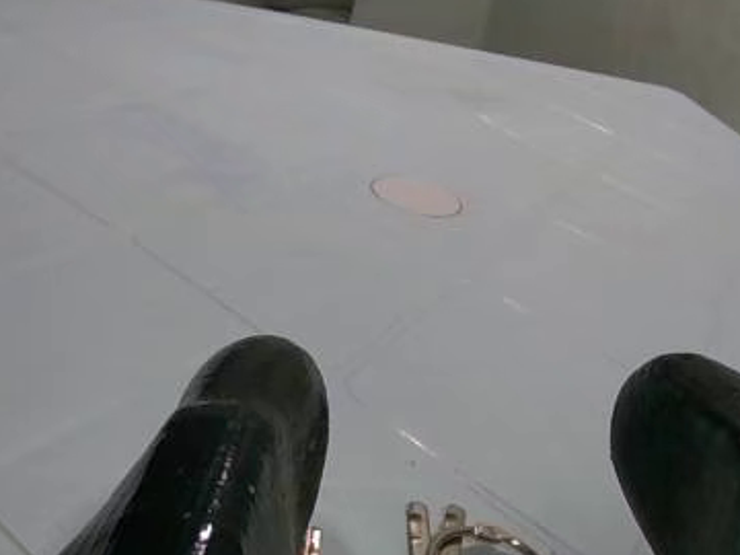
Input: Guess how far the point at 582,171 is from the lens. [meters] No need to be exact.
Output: 0.56 meters
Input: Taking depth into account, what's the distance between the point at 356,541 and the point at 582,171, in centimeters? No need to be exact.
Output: 40 centimeters
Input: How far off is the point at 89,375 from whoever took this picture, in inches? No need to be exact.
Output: 10 inches
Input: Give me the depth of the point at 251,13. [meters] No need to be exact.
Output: 0.76 meters
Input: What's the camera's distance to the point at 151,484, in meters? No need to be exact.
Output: 0.07 meters
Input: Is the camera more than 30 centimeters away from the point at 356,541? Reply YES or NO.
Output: NO
